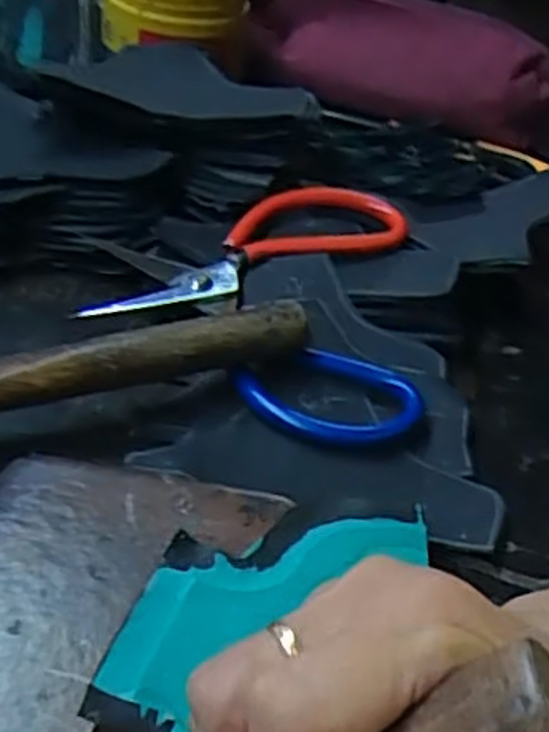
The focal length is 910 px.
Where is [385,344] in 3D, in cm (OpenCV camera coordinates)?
(5.3, -1.0, 43.4)

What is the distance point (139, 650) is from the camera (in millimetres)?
261

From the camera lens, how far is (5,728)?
249 mm

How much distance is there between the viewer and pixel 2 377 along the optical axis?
34.6cm

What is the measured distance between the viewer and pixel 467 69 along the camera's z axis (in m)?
0.610

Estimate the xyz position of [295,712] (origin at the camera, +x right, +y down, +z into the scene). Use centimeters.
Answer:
(0.4, 6.9, 17.8)

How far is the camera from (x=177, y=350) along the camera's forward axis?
371mm

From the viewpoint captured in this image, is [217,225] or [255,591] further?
[217,225]

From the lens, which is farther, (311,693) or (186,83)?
(186,83)

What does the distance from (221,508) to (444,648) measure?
14.8 centimetres

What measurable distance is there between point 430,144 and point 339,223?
0.506ft

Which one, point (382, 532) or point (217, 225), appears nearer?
point (382, 532)

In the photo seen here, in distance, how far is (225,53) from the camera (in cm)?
60.8

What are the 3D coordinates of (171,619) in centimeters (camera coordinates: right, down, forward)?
(-3.1, 7.6, 26.7)

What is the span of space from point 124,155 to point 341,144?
0.143 m

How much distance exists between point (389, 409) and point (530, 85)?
33.1 cm

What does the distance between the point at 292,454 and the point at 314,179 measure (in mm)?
195

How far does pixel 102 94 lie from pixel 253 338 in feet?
0.568

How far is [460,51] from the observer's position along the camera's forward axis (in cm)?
60.8

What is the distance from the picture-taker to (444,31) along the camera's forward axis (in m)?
0.621

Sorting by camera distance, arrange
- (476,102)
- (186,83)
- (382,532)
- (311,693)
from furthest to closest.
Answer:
(476,102) → (186,83) → (382,532) → (311,693)

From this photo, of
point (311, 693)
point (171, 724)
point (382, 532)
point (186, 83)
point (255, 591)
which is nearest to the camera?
point (311, 693)

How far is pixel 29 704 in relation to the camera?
10.08 inches
